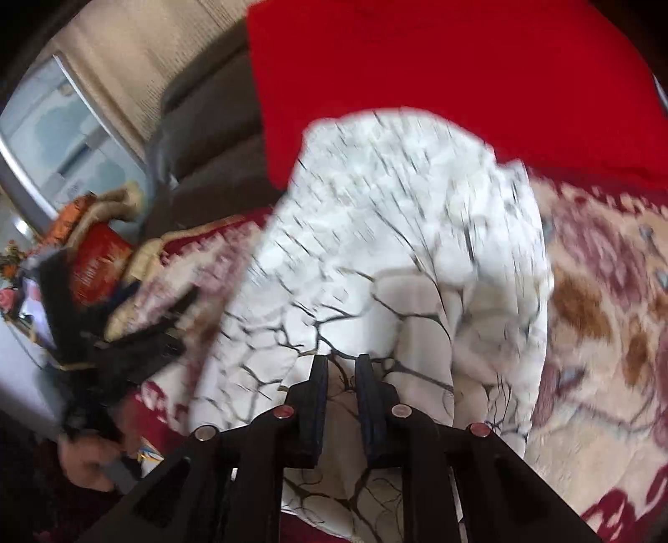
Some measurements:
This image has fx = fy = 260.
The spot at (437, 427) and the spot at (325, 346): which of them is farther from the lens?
The spot at (325, 346) is farther.

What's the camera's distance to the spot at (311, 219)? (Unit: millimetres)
Somewhere near 216 mm.

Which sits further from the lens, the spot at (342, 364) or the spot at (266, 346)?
Looks like the spot at (266, 346).

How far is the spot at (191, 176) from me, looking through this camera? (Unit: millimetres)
The camera is 589 mm from the spot at (191, 176).

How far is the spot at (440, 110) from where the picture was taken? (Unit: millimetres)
Maybe 291 mm.

